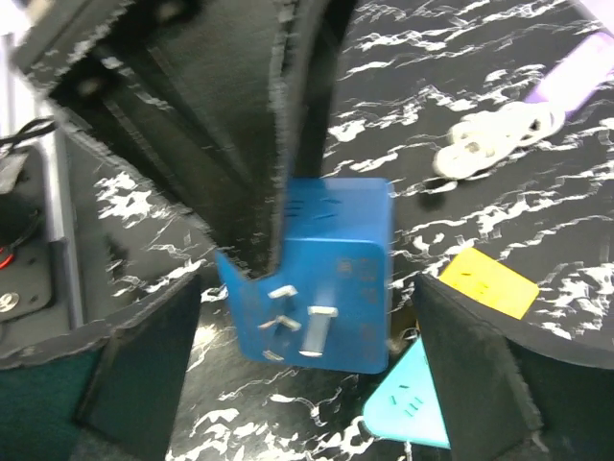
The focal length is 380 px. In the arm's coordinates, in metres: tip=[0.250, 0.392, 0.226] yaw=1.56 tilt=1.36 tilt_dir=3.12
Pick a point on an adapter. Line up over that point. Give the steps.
Adapter: pixel (317, 314)
Where the gripper would land: (306, 283)
Error right in the picture ~ 0.003 m
Error up in the picture ~ -0.015 m
Picture right, in the arm's axes = (cos(yaw), sin(yaw)) = (cos(1.56), sin(1.56)) = (0.011, 1.000)
Picture up, in the arm's axes = (-sin(yaw), cos(yaw)) = (-1.000, 0.011)
Move = error right * picture right + error up * picture up = 0.003 * (0.011, 1.000) + (-0.015) * (-1.000, 0.011) = (0.015, 0.003) m
New position = tip + move = (0.250, 0.392) + (0.015, 0.003) = (0.265, 0.395) m
Distance to move = sqrt(0.015**2 + 0.003**2) = 0.015 m
Lined up to begin with (within 0.02 m)? 0.015 < 0.02, so yes
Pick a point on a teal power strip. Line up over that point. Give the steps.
Teal power strip: pixel (401, 412)
Where the gripper would land: (306, 283)
Error right in the picture ~ 0.075 m
Error up in the picture ~ -0.039 m
Picture right, in the arm's axes = (cos(yaw), sin(yaw)) = (cos(1.56), sin(1.56)) = (0.011, 1.000)
Picture up, in the arm's axes = (-sin(yaw), cos(yaw)) = (-1.000, 0.011)
Move = error right * picture right + error up * picture up = 0.075 * (0.011, 1.000) + (-0.039) * (-1.000, 0.011) = (0.040, 0.075) m
New position = tip + move = (0.250, 0.392) + (0.040, 0.075) = (0.290, 0.467) m
Distance to move = sqrt(0.040**2 + 0.075**2) = 0.085 m
Lined up to begin with (within 0.02 m)? 0.085 >= 0.02, so no
